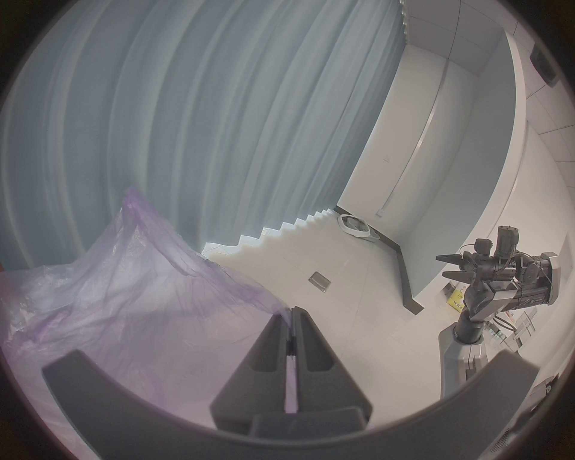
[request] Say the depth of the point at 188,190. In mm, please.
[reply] 483 mm.
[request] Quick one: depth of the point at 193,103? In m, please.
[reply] The depth is 0.337 m.
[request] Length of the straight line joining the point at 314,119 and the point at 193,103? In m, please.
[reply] I get 0.655 m.
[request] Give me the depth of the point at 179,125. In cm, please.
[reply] Looks like 35.2 cm.
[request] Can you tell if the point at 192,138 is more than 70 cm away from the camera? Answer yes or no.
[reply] no
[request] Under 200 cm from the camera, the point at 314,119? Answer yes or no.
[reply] yes
